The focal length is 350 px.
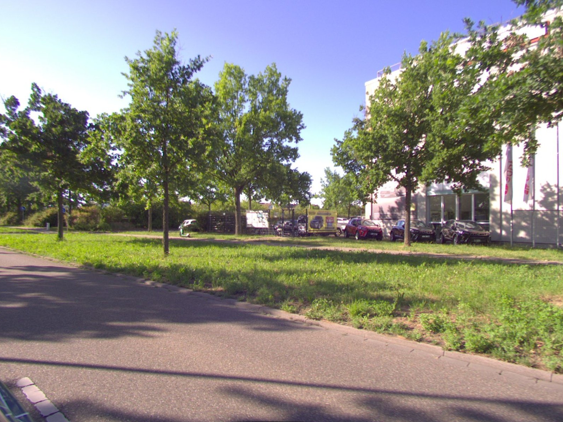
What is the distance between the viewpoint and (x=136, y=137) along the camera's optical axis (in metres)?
11.8

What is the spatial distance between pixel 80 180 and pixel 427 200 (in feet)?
76.8

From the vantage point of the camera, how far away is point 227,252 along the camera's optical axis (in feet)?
52.8

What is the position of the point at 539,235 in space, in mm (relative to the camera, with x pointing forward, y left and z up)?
(20805, -14979, -1348)

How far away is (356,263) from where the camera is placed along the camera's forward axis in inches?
438

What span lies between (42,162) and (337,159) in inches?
632

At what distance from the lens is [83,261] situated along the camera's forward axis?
1259 centimetres

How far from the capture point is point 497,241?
22.4 m

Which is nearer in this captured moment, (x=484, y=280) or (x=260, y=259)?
(x=484, y=280)

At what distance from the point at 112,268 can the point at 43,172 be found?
1510cm

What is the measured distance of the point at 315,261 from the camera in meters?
12.2

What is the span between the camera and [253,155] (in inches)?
868

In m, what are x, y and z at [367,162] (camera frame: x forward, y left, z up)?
(18.13, -4.41, 2.39)

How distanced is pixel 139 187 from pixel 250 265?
26.9m

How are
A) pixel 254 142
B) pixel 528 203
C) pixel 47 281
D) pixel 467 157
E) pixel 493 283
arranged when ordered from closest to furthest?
1. pixel 493 283
2. pixel 47 281
3. pixel 467 157
4. pixel 528 203
5. pixel 254 142

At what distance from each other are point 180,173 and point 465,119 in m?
11.7

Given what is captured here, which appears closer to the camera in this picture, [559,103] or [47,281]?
[559,103]

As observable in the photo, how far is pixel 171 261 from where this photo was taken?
41.5ft

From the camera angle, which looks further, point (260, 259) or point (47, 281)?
point (260, 259)

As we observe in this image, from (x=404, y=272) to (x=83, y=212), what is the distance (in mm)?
48306

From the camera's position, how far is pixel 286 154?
23128mm

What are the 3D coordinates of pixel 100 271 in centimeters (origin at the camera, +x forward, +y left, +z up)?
(1054, 552, -180)

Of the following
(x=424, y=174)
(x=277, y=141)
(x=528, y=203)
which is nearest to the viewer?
(x=424, y=174)
